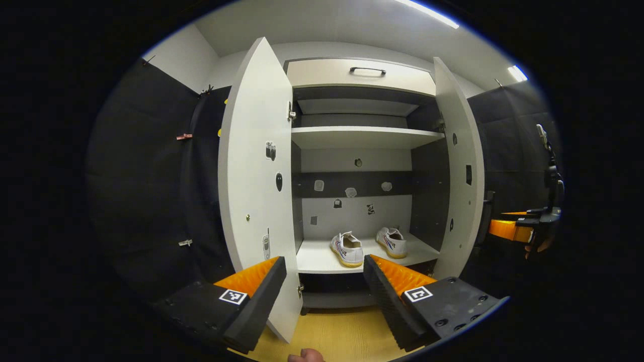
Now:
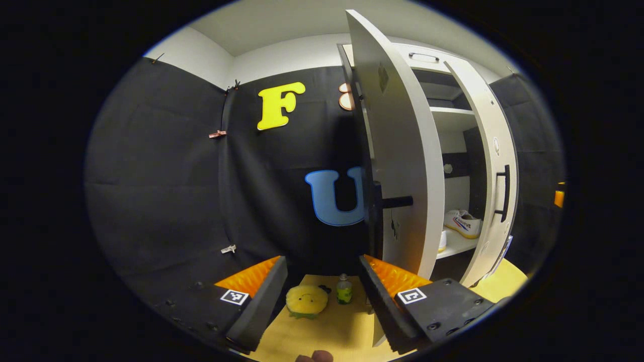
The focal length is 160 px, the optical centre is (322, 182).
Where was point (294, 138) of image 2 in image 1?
hidden
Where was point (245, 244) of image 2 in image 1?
[199, 239]
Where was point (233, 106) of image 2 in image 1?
[202, 111]
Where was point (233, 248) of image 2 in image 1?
[189, 242]
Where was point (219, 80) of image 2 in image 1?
[196, 83]
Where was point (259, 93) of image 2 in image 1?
[225, 101]
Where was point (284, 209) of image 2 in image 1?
hidden
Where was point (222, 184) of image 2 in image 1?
[183, 183]
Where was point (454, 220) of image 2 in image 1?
[384, 237]
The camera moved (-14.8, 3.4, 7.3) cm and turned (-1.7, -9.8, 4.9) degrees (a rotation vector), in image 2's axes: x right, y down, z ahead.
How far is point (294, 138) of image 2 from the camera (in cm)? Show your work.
Same point in image 1: hidden, so can't triangulate
Estimated depth ≈ 75.0 cm
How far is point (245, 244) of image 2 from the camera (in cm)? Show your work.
Same point in image 1: (199, 239)
Lens distortion: too large to triangulate
Estimated depth ≈ 77.0 cm
